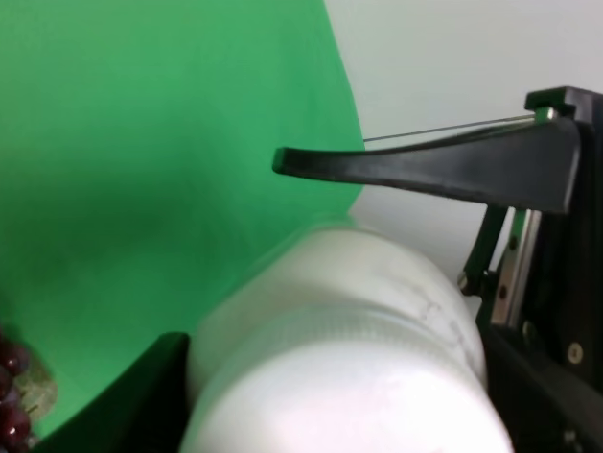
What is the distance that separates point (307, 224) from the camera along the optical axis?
53.7 centimetres

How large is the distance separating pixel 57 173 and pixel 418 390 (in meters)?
0.276

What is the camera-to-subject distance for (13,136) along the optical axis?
29.3cm

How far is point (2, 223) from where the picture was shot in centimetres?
28.8

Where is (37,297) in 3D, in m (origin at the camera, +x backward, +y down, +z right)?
(-0.299, 0.036, -0.134)

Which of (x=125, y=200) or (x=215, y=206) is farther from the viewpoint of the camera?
(x=215, y=206)

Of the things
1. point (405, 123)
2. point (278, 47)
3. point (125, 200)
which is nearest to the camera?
point (125, 200)

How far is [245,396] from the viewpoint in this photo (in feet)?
0.269

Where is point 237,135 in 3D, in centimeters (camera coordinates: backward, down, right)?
(-44.6, -6.9, -4.9)

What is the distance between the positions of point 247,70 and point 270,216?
0.387 feet

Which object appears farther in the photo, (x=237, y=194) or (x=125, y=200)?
(x=237, y=194)

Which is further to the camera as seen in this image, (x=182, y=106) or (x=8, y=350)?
(x=182, y=106)

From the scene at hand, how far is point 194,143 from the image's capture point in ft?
1.322

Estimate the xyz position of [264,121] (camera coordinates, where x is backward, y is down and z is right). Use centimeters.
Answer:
(-47.8, -8.6, -3.1)

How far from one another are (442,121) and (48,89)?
16.26 inches

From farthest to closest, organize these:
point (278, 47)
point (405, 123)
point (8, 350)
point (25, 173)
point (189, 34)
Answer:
1. point (405, 123)
2. point (278, 47)
3. point (189, 34)
4. point (25, 173)
5. point (8, 350)

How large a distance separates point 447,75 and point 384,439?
0.550m

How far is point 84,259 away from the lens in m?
0.323

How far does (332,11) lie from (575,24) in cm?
22.5

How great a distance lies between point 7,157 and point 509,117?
46.7 centimetres

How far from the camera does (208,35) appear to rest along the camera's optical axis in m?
0.421

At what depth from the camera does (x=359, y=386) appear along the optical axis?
0.080 m

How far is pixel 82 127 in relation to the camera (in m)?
0.326
